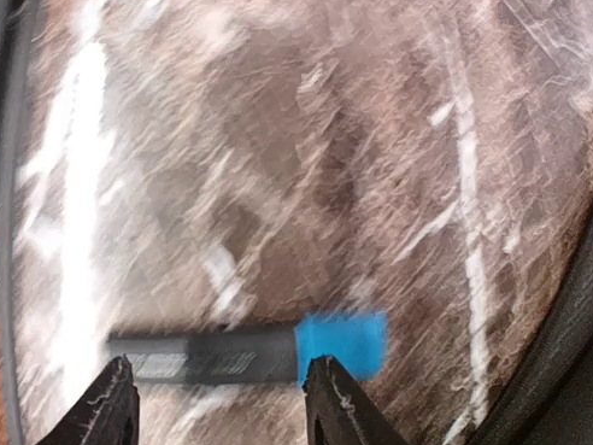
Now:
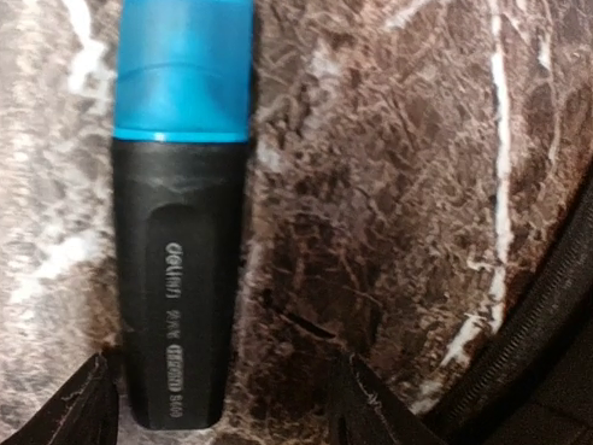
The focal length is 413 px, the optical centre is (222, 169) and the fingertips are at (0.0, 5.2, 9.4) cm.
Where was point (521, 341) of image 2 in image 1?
[495, 433]
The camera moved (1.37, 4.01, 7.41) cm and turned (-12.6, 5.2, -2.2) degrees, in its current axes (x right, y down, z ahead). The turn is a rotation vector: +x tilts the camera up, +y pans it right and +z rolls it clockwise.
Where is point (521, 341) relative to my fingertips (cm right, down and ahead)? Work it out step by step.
In image 1: (495, 433)
Lens distortion: too large to triangulate
Depth ≈ 10.9 cm
Right of the camera ≈ 10.4 cm
Down from the camera ≈ 6.0 cm
Offset = (right, down, depth) − fingertips = (10.4, 6.0, 10.9) − (0.0, 5.2, 9.4) = (10.4, 0.8, 1.5) cm
Between the fingers? no
